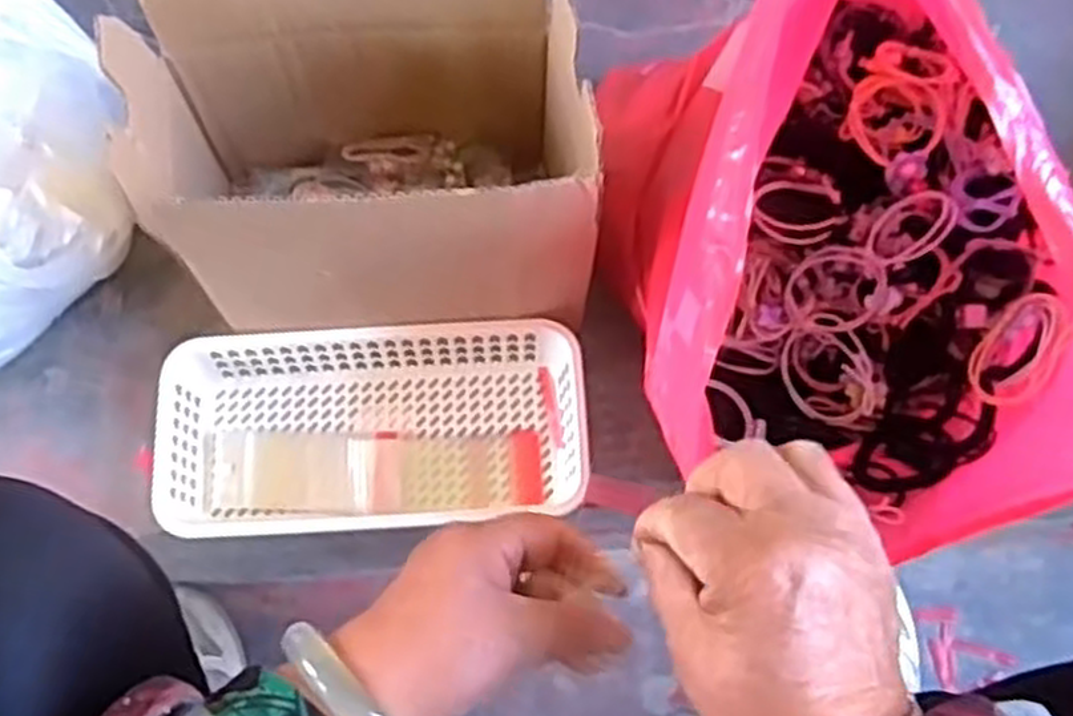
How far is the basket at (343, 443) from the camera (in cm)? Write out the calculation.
Opposite edges: (150, 448), (589, 426)
Actual size: about 28.3 cm
Size in the image = sqrt((589 - 150)^2 + (448 - 426)^2) = 440 px
Focal length: about 1010 px
Distance from the camera = focal length * actual size / size in the image = 1010 * 28.3 / 440 = 65.0 cm
